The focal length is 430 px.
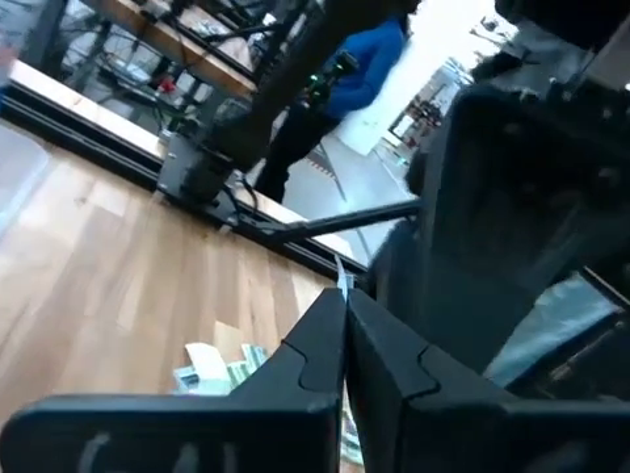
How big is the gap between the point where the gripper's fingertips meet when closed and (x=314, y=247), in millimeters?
646

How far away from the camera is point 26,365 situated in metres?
0.311

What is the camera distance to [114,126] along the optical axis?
0.655m

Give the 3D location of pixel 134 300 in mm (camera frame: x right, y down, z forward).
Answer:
(-184, 65, 427)

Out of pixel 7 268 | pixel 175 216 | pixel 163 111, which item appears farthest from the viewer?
pixel 163 111

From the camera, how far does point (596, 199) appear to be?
0.111 m

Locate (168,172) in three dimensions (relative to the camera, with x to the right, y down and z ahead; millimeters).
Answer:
(-215, -93, 619)

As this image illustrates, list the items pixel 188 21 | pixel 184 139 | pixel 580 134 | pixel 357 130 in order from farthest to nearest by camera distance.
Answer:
pixel 357 130 → pixel 188 21 → pixel 184 139 → pixel 580 134

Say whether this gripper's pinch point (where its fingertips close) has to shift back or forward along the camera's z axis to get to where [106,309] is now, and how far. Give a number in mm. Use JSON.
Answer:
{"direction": "forward", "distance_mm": 287}

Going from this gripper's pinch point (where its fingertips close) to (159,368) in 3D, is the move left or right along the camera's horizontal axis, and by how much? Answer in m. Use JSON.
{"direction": "left", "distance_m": 0.150}

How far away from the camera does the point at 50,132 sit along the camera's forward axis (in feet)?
1.733

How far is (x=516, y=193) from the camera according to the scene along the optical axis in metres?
0.116

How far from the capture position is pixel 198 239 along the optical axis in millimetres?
583

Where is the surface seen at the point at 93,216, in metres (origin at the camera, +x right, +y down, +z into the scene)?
(-0.254, -0.023, 0.481)

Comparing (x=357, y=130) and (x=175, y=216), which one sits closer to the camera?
(x=175, y=216)

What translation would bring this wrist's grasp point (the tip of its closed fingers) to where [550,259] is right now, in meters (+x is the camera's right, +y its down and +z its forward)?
(0.054, -0.014, 0.003)

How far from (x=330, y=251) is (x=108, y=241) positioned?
0.405 meters

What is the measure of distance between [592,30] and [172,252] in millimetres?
487

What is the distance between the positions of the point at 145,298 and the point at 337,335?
1.330ft

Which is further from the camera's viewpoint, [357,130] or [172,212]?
[357,130]

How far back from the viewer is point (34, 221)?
421 mm

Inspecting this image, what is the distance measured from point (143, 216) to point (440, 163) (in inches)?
19.48

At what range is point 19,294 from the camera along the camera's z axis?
0.350 m

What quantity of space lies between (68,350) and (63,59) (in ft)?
6.852

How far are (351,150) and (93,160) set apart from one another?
15.845ft

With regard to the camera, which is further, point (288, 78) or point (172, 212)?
point (172, 212)

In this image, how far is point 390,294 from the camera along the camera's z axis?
0.141 meters
